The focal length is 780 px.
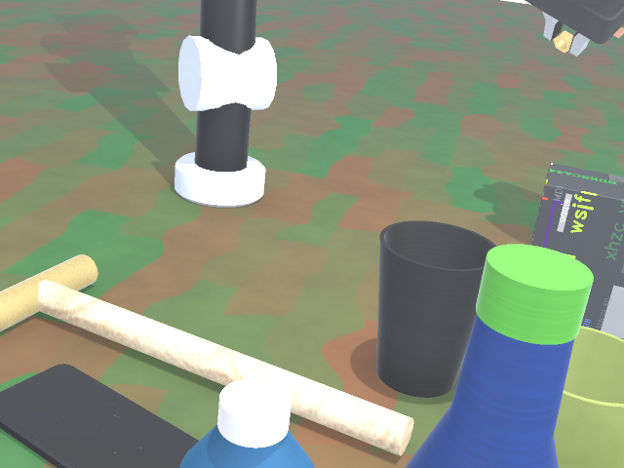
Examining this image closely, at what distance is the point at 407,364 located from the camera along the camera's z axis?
550 millimetres

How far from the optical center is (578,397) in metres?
0.41

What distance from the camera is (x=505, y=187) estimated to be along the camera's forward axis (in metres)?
1.03

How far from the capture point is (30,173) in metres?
0.89

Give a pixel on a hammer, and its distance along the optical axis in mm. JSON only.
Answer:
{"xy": [195, 352], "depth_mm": 544}

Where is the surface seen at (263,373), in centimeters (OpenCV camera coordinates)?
(-3.3, 9.5, 52.5)

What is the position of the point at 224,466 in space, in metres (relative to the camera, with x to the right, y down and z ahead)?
(-0.036, 0.095, 0.316)

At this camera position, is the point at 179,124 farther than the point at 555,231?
Yes

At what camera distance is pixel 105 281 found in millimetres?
672

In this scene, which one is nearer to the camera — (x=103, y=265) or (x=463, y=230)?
(x=463, y=230)

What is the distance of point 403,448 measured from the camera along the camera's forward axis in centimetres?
49.5

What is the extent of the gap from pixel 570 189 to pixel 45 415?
14.58 inches

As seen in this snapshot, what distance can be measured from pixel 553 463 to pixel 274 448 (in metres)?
0.12

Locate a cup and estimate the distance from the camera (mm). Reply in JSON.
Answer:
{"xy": [426, 303], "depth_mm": 522}

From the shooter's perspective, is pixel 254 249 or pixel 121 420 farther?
pixel 254 249

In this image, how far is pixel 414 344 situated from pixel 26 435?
25.8cm

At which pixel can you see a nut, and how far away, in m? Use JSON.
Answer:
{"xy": [563, 41], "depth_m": 0.839}

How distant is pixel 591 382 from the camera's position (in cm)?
49.4

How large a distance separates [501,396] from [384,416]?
0.917 ft

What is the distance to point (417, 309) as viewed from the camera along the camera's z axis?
527mm
